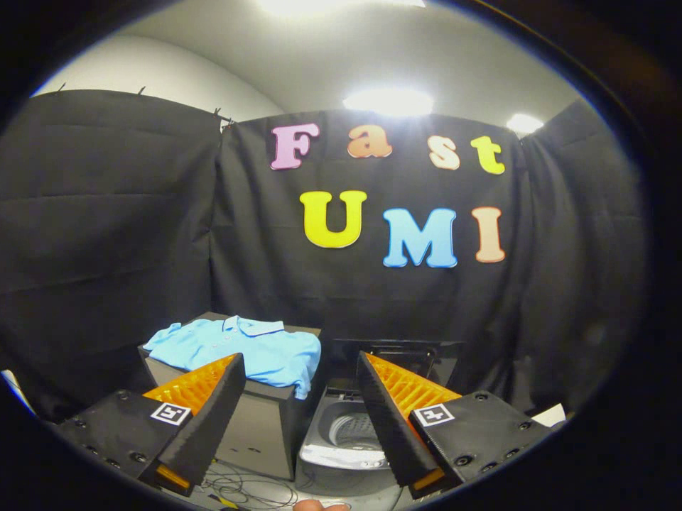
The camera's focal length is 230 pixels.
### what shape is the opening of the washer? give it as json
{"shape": "round"}

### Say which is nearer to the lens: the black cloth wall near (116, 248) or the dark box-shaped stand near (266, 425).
dark box-shaped stand

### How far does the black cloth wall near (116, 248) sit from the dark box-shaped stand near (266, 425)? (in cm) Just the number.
90.4

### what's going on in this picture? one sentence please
an open gripper points toward a light blue polo shirt lying on a box-shaped stand next to an open top-loading washing machine, with black cloth behind them and colorful letters spelling "fast umi".

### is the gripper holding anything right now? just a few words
no, it's empty

